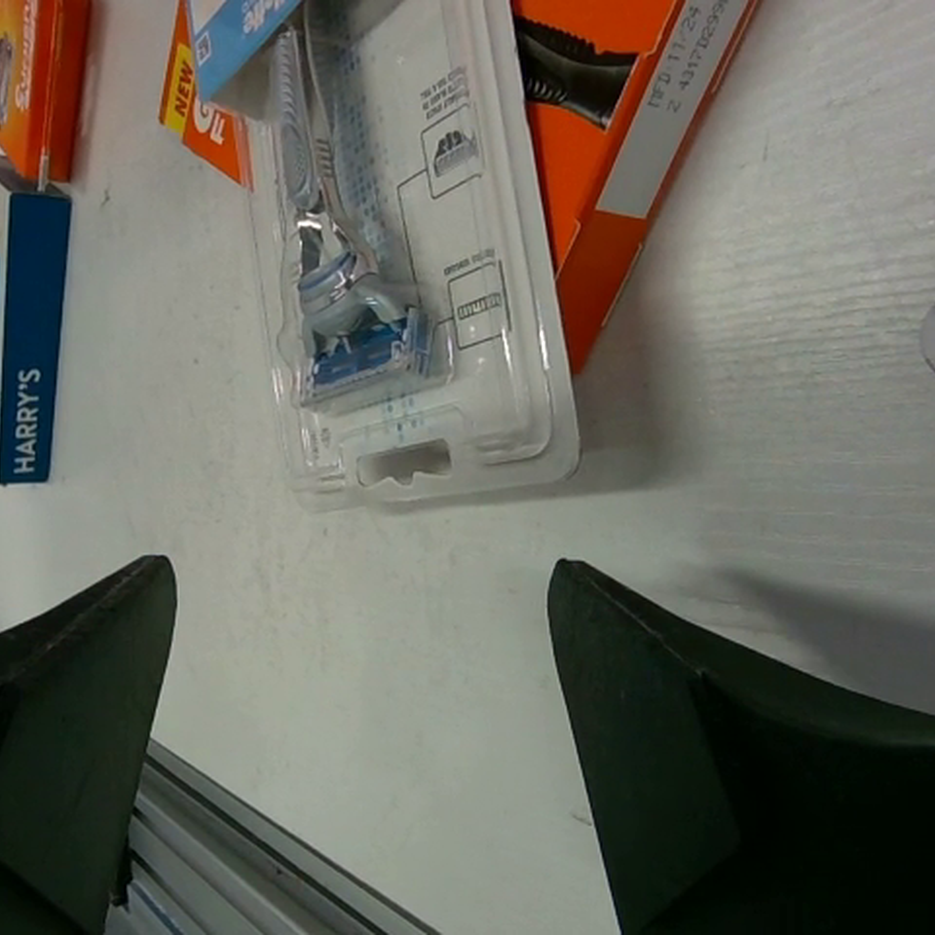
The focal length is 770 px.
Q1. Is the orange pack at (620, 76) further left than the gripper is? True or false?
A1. False

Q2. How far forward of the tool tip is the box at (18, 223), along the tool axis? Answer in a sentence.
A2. Measured along the approach axis, the fingertips are short of the box at (18, 223) by 29.9 centimetres.

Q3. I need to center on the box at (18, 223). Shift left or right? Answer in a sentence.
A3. With the gripper as reference, the box at (18, 223) sits to the left.

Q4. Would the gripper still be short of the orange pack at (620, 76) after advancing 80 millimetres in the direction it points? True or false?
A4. False

